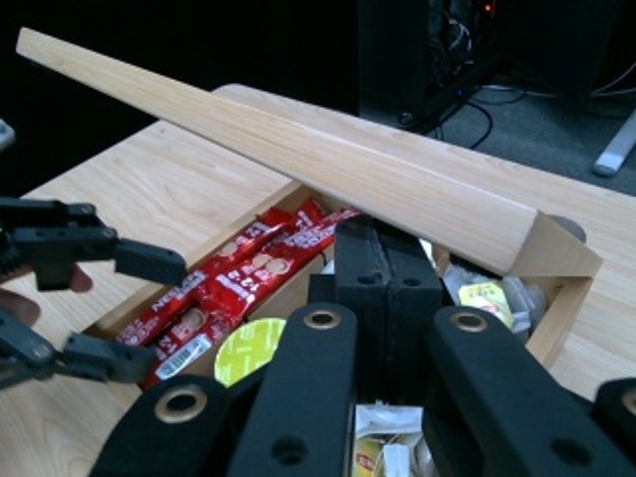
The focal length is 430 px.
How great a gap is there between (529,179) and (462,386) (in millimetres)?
428

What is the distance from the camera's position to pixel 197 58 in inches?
45.94

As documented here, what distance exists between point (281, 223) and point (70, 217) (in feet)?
0.44

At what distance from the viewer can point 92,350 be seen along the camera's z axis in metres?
0.20

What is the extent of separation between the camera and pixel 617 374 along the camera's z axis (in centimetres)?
27.9

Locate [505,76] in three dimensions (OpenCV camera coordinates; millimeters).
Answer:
(850, -732, 1909)

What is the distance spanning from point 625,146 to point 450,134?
1.906 feet

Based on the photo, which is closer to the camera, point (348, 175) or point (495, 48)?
point (348, 175)

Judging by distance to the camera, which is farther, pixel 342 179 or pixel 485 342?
pixel 342 179

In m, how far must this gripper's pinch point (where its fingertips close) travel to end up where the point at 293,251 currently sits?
0.19

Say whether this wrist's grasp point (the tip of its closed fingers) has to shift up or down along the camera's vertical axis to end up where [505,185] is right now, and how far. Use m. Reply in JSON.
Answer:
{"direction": "up", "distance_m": 0.060}

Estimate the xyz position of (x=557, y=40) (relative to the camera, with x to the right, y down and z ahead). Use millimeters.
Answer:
(836, -690, 1461)

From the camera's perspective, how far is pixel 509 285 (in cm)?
26.5

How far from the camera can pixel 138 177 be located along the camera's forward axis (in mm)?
544

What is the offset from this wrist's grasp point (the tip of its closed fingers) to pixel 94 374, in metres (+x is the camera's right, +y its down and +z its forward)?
(-0.115, 0.056, 0.089)

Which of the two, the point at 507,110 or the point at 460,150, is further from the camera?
the point at 507,110

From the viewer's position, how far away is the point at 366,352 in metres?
0.08

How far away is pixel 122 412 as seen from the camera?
1.042 ft

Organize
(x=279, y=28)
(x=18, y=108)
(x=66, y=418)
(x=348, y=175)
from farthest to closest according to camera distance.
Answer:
(x=279, y=28) → (x=18, y=108) → (x=66, y=418) → (x=348, y=175)

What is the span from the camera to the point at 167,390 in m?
0.06

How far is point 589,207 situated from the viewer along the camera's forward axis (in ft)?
1.28

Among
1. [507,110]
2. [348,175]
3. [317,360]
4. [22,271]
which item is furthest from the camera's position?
[507,110]

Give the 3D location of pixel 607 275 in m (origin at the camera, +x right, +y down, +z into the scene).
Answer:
(0.232, 0.030, 0.335)

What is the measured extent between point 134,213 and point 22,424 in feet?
0.77

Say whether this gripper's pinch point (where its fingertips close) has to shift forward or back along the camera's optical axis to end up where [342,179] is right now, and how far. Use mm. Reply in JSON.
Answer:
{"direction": "back", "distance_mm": 19}

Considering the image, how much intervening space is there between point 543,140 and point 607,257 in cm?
138.1

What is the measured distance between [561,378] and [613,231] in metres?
0.16
